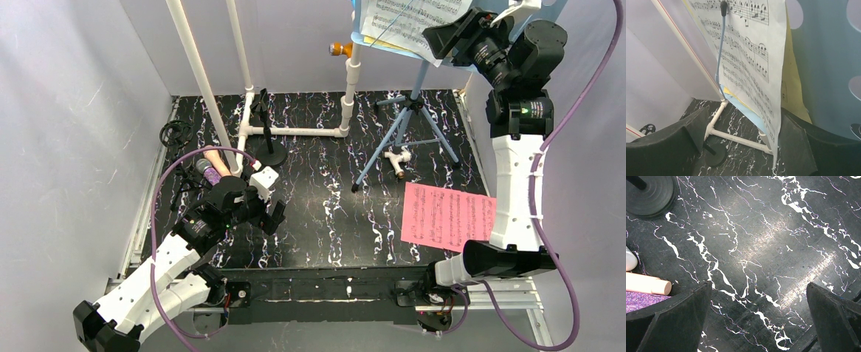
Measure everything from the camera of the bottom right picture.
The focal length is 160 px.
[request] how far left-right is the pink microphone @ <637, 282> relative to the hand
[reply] Roughly 8.1 inches left.
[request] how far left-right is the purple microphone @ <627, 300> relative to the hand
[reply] Roughly 8.1 inches left.
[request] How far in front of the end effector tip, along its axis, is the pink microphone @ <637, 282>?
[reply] The pink microphone @ <637, 282> is 2.6 inches ahead.
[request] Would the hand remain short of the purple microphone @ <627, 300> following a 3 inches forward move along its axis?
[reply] No
